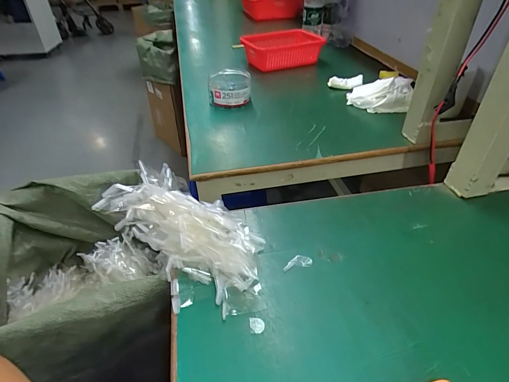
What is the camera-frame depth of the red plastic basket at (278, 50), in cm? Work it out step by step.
Edge pixels: (245, 53), (326, 42)
Real size across the view ≈ 24.3 cm
Size in the image = √((326 - 245)² + (53 - 42)²) = 82 px
Focal length ≈ 320 px
Depth = focal length × real size / size in the image = 320 × 24.3 / 82 = 94.8 cm
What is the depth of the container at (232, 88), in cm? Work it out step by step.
Edge pixels: (208, 88), (251, 88)
Real size across the view ≈ 9.8 cm
Size in the image = 251 - 208 = 43 px
Depth = focal length × real size / size in the image = 320 × 9.8 / 43 = 72.9 cm
